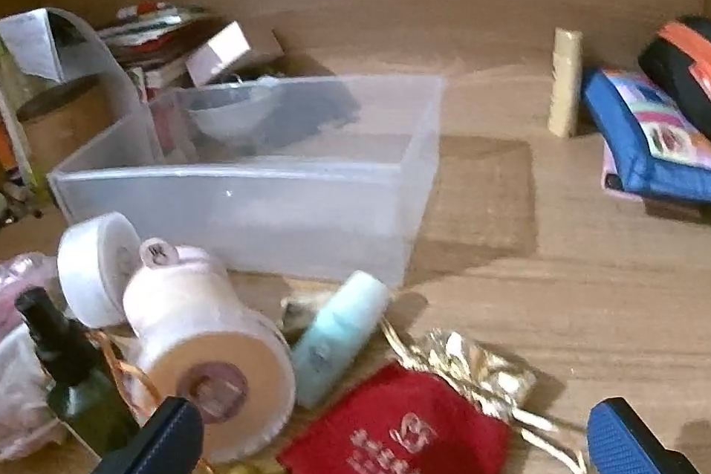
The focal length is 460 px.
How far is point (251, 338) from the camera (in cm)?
15.7
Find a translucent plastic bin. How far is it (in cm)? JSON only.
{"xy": [251, 204], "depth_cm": 23.4}
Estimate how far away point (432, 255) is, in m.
0.28
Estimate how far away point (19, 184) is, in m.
0.41
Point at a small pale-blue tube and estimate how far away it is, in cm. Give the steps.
Pixel: (338, 339)
Edges: (312, 323), (356, 356)
Size in pixels = sqrt((356 - 312)**2 + (356 - 323)**2) = 55 px
True size ~ 2.5 cm
Distance from the camera = focal length * true size / size in pixels = 460 * 2.5 / 55 = 20.9 cm
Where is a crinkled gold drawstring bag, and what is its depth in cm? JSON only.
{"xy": [475, 367], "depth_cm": 18.5}
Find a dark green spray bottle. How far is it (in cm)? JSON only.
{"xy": [74, 375], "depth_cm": 13.5}
